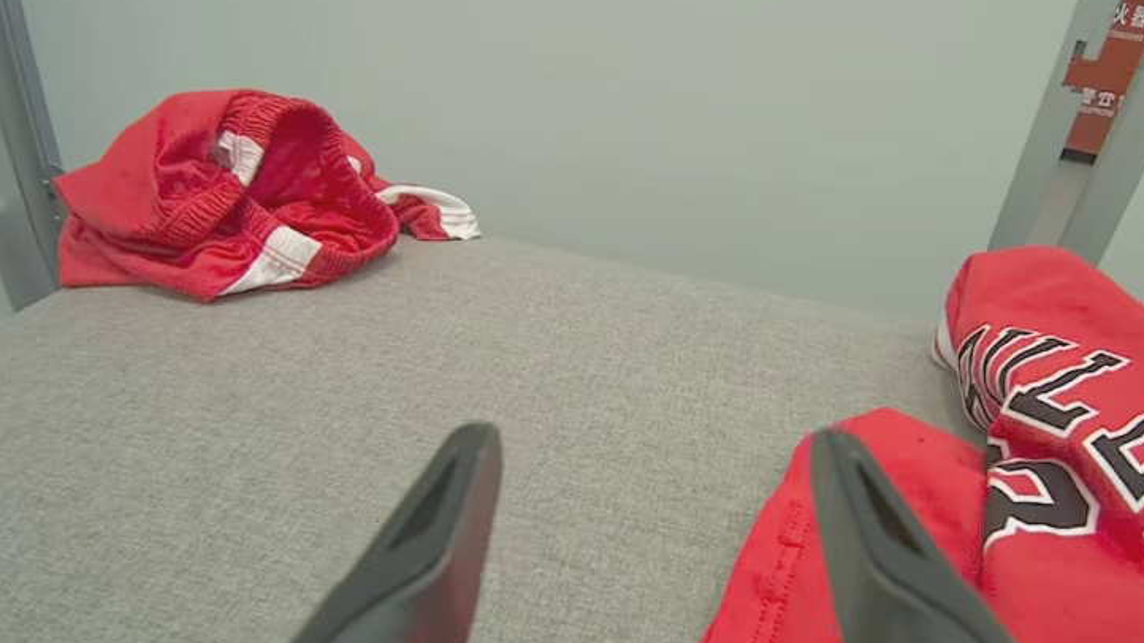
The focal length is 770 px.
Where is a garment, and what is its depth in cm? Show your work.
Location: (233, 198)
Endpoints: (248, 91), (274, 286)
Apparent span = √((274 - 248)² + (286 - 91)²) = 197 px
True span ≈ 10.3 cm
Distance = focal length × true span / apparent span = 770 × 10.3 / 197 = 40.3 cm
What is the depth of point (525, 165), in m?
0.741
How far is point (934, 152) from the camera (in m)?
0.666
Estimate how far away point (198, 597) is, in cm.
22.5
